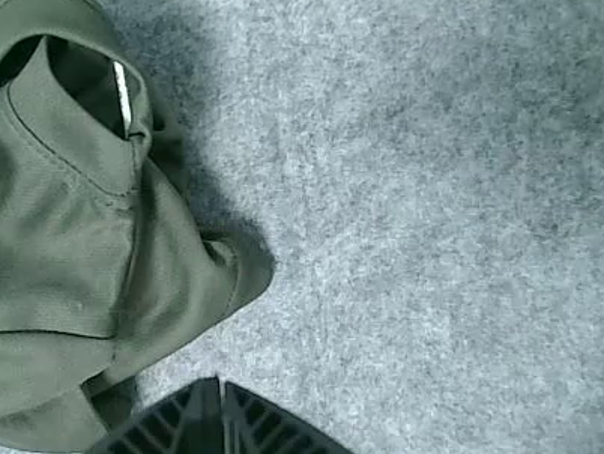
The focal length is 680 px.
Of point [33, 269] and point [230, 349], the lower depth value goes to point [33, 269].
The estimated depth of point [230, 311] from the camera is 24 cm.
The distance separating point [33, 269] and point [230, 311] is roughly 7 cm.
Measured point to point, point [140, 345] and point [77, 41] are 11 cm apart.
